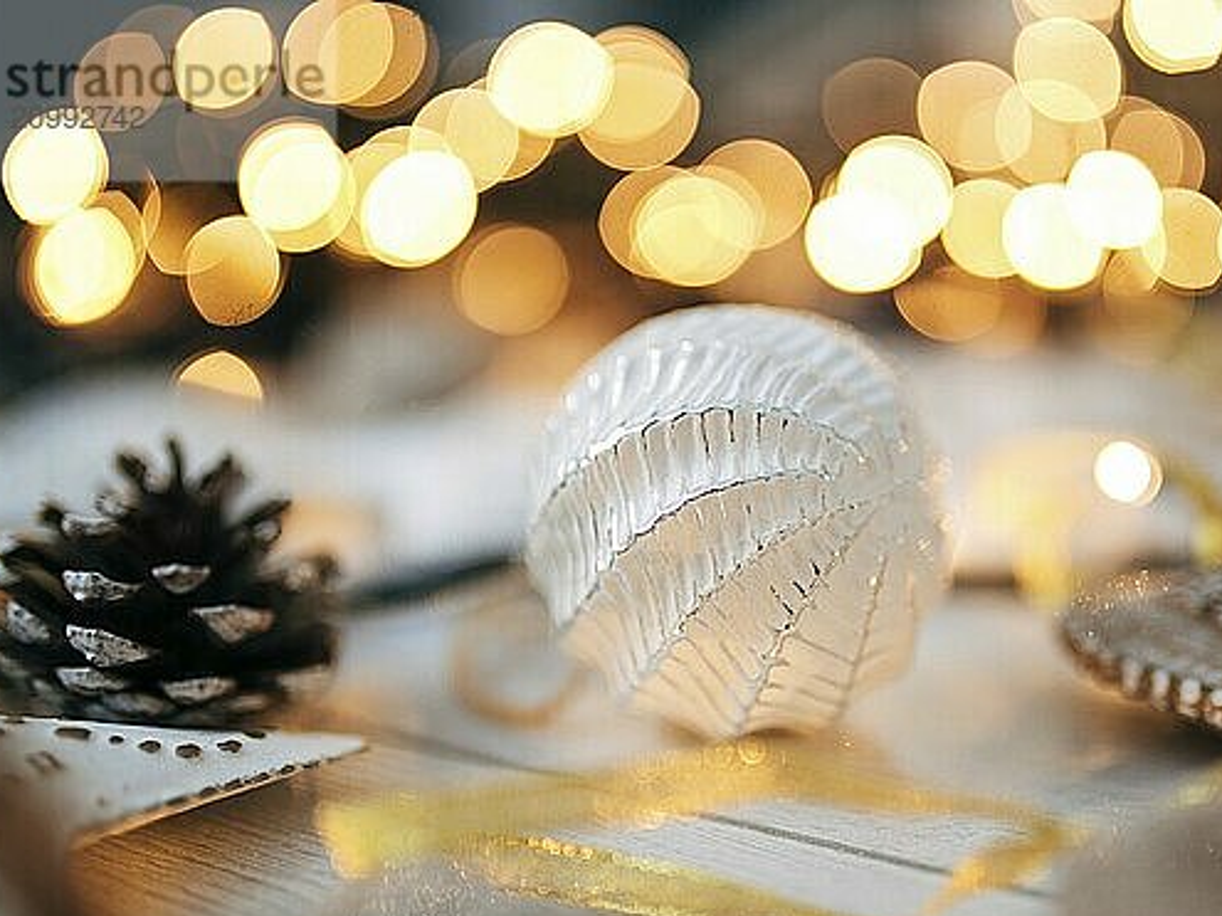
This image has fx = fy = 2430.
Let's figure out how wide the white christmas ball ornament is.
The white christmas ball ornament: about 7.5 centimetres.
